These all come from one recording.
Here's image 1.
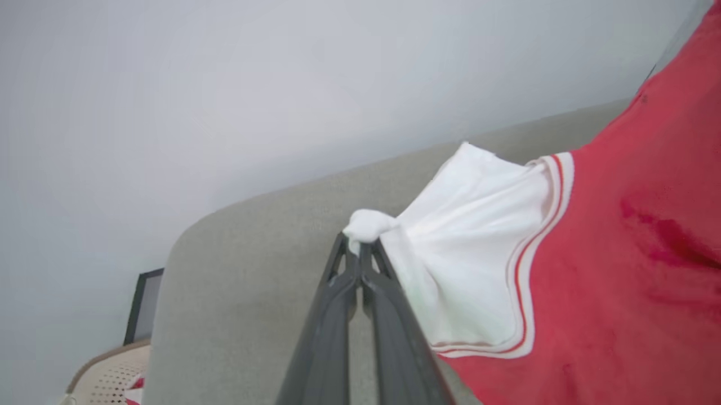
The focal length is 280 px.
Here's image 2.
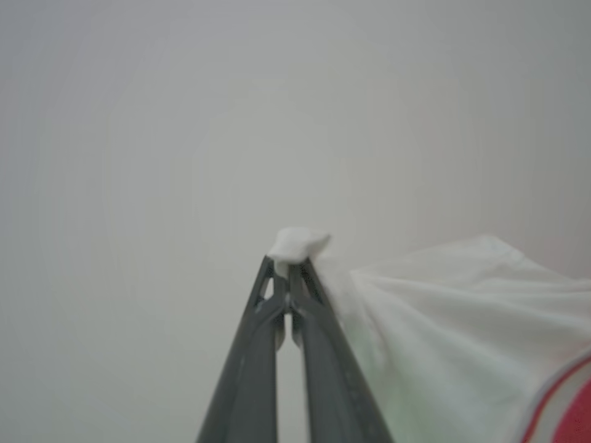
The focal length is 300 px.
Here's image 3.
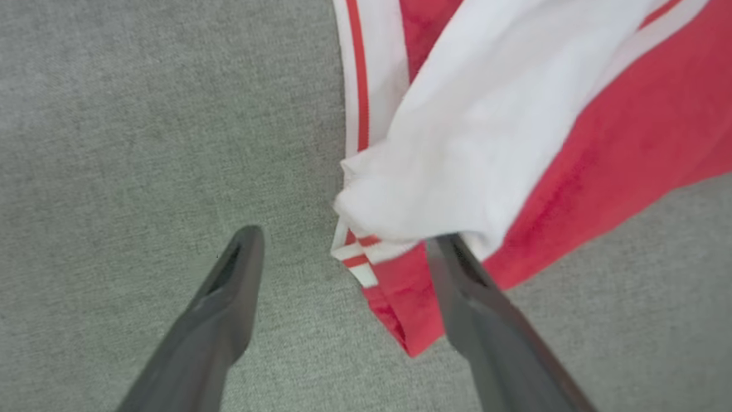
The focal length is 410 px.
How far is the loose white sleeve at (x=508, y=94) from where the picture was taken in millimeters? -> 117
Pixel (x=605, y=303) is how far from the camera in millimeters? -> 154
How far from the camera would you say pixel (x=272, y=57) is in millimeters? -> 137
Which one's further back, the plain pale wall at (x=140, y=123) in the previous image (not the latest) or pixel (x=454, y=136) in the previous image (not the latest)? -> pixel (x=454, y=136) in the previous image (not the latest)
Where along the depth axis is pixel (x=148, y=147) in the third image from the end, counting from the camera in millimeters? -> 423
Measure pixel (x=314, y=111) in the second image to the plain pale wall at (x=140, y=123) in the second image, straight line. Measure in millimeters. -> 239
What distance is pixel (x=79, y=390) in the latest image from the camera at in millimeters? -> 150
